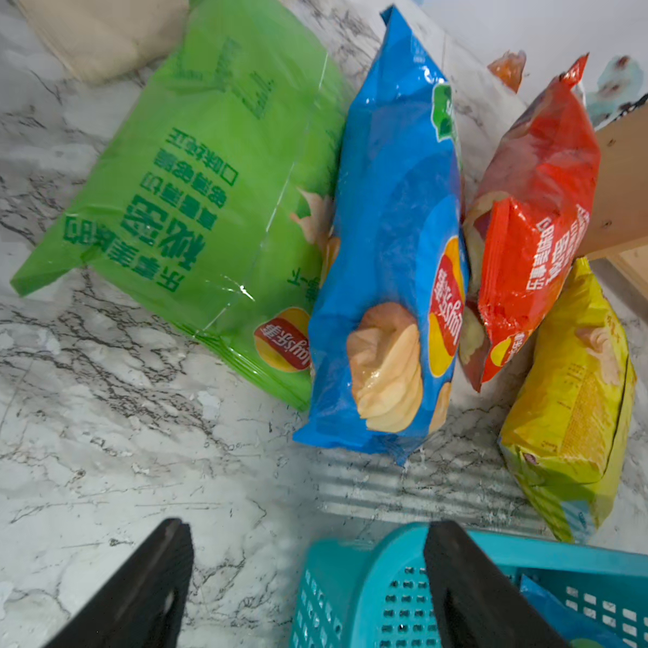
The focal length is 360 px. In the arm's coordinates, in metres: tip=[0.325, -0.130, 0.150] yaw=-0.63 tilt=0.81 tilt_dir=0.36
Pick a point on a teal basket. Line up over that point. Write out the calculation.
Teal basket: at (365, 601)
Spot straight below the gripper: (190, 463)
Error right in the picture ≈ 0.045 m
Error up in the picture ≈ -0.038 m
Picture right, in the arm's axes = (cos(yaw), sin(yaw)) = (cos(-0.63), sin(-0.63)) = (0.808, -0.589)
Picture up, in the arm's axes = (-sin(yaw), cos(yaw)) = (0.589, 0.808)
Move = error right × picture right + error up × picture up = 0.045 × (0.808, -0.589) + (-0.038) × (0.589, 0.808) = (0.014, -0.057) m
Target = tip + move = (0.325, -0.130) + (0.014, -0.057) = (0.339, -0.187) m
Distance to move = √(0.014² + (-0.057)²) = 0.059 m
Lined up already (within 0.02 m)? 0.059 ≥ 0.02, so no
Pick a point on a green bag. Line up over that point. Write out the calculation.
Green bag: at (196, 219)
Spot straight below the gripper: (190, 463)
Error right in the picture ≈ -0.019 m
Error up in the picture ≈ 0.107 m
Picture right, in the arm's axes = (cos(yaw), sin(yaw)) = (cos(-0.63), sin(-0.63)) = (0.808, -0.589)
Picture up, in the arm's axes = (-sin(yaw), cos(yaw)) = (0.589, 0.808)
Move = error right × picture right + error up × picture up = -0.019 × (0.808, -0.589) + 0.107 × (0.589, 0.808) = (0.048, 0.098) m
Target = tip + move = (0.325, -0.130) + (0.048, 0.098) = (0.373, -0.032) m
Distance to move = √(0.048² + 0.098²) = 0.109 m
Lined up already (within 0.02 m)? 0.109 ≥ 0.02, so no
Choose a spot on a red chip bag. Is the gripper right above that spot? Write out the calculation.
Red chip bag: at (524, 225)
Spot straight below the gripper: (190, 463)
Error right in the picture ≈ 0.157 m
Error up in the picture ≈ 0.126 m
Picture right, in the arm's axes = (cos(yaw), sin(yaw)) = (cos(-0.63), sin(-0.63)) = (0.808, -0.589)
Picture up, in the arm's axes = (-sin(yaw), cos(yaw)) = (0.589, 0.808)
Move = error right × picture right + error up × picture up = 0.157 × (0.808, -0.589) + 0.126 × (0.589, 0.808) = (0.201, 0.009) m
Target = tip + move = (0.325, -0.130) + (0.201, 0.009) = (0.526, -0.121) m
Distance to move = √(0.201² + 0.009²) = 0.201 m
Lined up (within 0.02 m)? 0.201 ≥ 0.02, so no
